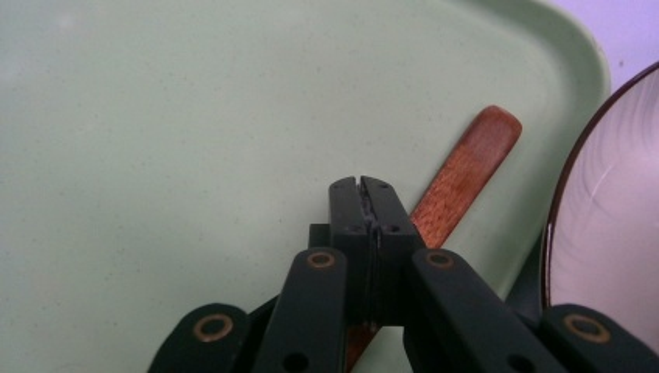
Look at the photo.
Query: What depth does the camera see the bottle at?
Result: not in this picture
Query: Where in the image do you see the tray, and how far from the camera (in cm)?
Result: 156,140, 13.0 cm
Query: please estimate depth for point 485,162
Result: 11.6 cm
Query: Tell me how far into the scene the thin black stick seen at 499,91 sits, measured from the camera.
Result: can't see any thin black stick
